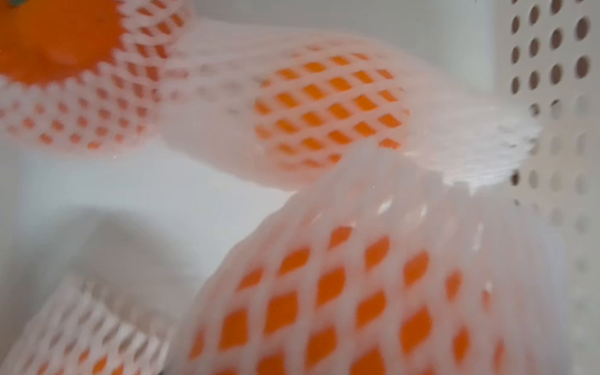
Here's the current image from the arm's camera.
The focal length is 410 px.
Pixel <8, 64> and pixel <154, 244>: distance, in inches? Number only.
3.8
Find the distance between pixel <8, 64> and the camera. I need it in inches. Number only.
5.8
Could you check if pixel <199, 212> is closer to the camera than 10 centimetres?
No.
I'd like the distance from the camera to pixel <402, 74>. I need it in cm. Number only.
14.1
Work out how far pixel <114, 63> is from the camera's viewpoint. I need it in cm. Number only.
15.1
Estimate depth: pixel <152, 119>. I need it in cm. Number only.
16.4
